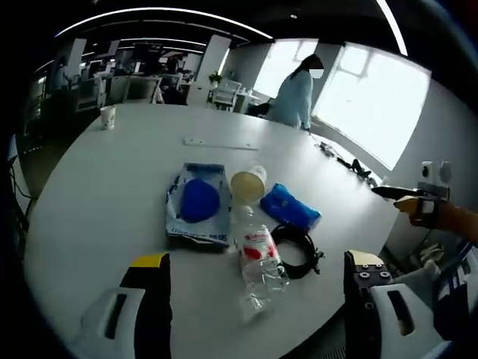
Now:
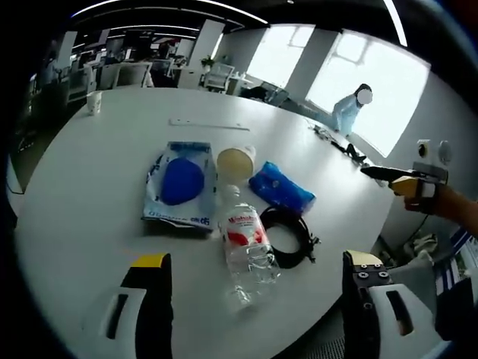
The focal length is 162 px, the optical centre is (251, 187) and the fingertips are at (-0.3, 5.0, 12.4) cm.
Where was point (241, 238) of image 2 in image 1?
[255, 253]
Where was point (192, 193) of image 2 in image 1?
[209, 212]
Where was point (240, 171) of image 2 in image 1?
[253, 193]
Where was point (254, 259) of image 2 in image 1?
[267, 270]
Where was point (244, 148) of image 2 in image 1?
[255, 171]
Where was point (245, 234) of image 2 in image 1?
[259, 249]
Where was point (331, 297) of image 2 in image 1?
[334, 304]
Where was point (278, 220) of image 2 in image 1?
[287, 237]
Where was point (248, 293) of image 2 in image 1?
[261, 300]
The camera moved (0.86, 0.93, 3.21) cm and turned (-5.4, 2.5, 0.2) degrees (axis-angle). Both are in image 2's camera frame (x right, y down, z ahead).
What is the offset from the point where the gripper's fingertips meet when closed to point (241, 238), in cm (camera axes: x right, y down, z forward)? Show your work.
Match in image 1: (255, 253)
Lens distortion: small
Without the rotation = (255, 253) rotated by (5.4, -2.5, -0.2) degrees = (248, 236)
Shift in x = 248 - 241 = 7 px, too small to triangulate
Estimated depth ≈ 17.7 cm
Right of the camera ≈ -1.2 cm
Down from the camera ≈ 5.9 cm
From the fingertips = (right, down, depth) - fingertips = (-1.2, 5.9, 17.7) - (-0.3, 5.0, 12.4) = (-0.9, 0.9, 5.3) cm
Between the fingers? no
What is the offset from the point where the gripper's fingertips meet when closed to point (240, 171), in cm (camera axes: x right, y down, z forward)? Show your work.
Match in image 1: (253, 193)
Lens distortion: small
Without the rotation = (253, 193) rotated by (5.4, -2.5, -0.2) degrees = (246, 178)
Shift in y = 178 - 171 = 7 px, too small to triangulate
Estimated depth ≈ 31.9 cm
Right of the camera = (x - centre x) · depth / focal length = (240 - 251) · 31.9 / 162 = -2.2 cm
Down from the camera = (y - centre y) · depth / focal length = (171 - 187) · 31.9 / 162 = -3.2 cm
From the fingertips = (right, down, depth) - fingertips = (-2.2, -3.2, 31.9) - (-0.3, 5.0, 12.4) = (-1.9, -8.2, 19.5) cm
Between the fingers? no
